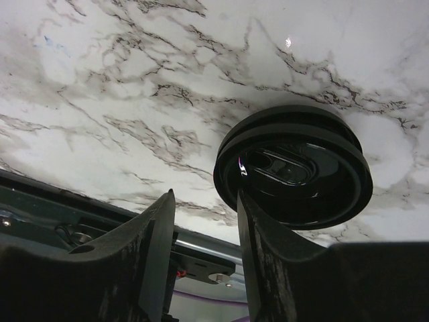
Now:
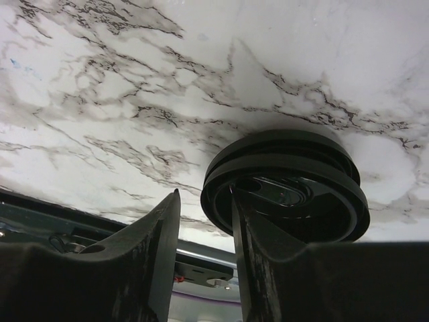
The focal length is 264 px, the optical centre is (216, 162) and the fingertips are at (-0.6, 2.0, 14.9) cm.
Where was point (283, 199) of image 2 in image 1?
[290, 176]
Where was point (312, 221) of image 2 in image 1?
[317, 198]
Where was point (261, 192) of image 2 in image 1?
[268, 169]
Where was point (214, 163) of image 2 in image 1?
[225, 140]
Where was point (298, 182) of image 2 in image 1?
[305, 157]
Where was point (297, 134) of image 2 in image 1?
[305, 109]
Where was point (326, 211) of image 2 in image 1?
[330, 187]
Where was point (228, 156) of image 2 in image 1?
[239, 130]
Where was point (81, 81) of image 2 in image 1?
[107, 58]
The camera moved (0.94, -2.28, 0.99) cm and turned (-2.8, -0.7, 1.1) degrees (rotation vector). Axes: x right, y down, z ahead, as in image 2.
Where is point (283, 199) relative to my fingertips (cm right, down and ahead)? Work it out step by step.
In image 1: (290, 176)
Lens distortion: small
Without the rotation = (290, 176) rotated by (2.8, 0.7, -1.1) degrees = (294, 162)
Shift in y = 162 − 199 = -37 px
Pixels from centre = 162 − 162 = 0 px
Depth = (focal length × move down − pixels from centre × move ahead) / shift = (264 × (-2.28) − 0 × 0.99) / (-37) = (-601.92 − 0) / (-37) = -601.92 / (-37) = 16.3 cm
Right of the camera = (x − centre x) × depth / focal length = (283 − 216) × 16.3 / 264 = 4.1 cm
Down from the camera = (y − centre y) × depth / focal length = (199 − 162) × 16.3 / 264 = 2.3 cm
From the fingertips = (right, down, depth) − fingertips = (4.1, 2.3, 16.3) − (-0.6, 2.0, 14.9) = (4.7, 0.3, 1.4) cm
Is that point where the fingertips would close? maybe
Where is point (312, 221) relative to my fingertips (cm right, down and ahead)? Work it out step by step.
In image 1: (317, 198)
Lens distortion: small
Without the rotation = (317, 198) rotated by (2.8, 0.7, -1.1) degrees = (321, 183)
Shift in y = 183 − 221 = -38 px
Pixels from centre = 183 − 162 = 21 px
Depth = (focal length × move down − pixels from centre × move ahead) / shift = (264 × (-2.28) − 21 × 0.99) / (-38) = (-601.92 − 20.79) / (-38) = -622.71 / (-38) = 16.4 cm
Right of the camera = (x − centre x) × depth / focal length = (312 − 216) × 16.4 / 264 = 6.0 cm
Down from the camera = (y − centre y) × depth / focal length = (221 − 162) × 16.4 / 264 = 3.7 cm
From the fingertips = (right, down, depth) − fingertips = (6.0, 3.7, 16.4) − (-0.6, 2.0, 14.9) = (6.6, 1.7, 1.5) cm
Is that point where the fingertips would close? no
